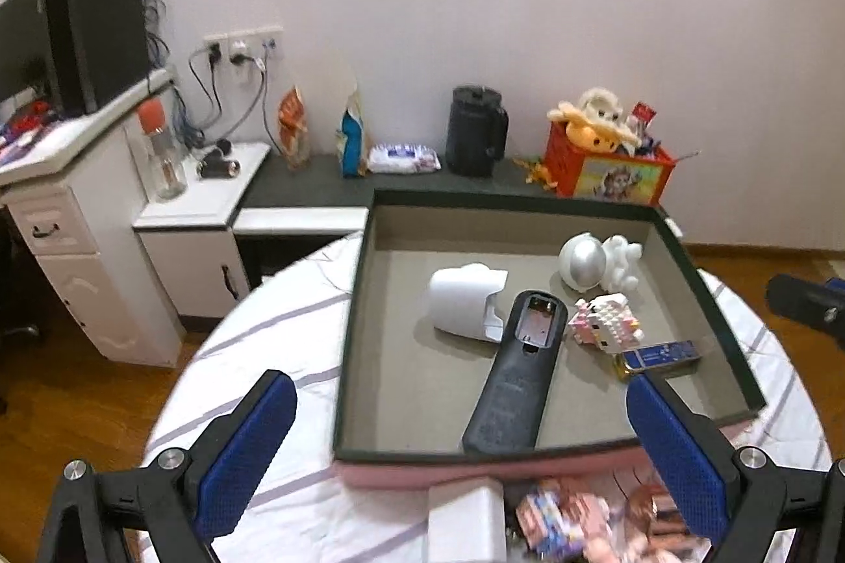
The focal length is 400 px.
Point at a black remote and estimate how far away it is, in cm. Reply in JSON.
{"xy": [516, 370], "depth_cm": 26.3}
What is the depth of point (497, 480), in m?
0.199
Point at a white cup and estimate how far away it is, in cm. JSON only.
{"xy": [464, 302], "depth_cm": 27.3}
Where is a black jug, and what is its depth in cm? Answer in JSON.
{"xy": [475, 131], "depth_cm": 98.1}
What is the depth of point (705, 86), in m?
1.059
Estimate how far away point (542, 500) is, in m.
0.188
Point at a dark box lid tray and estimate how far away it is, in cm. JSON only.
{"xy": [714, 312], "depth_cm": 27.2}
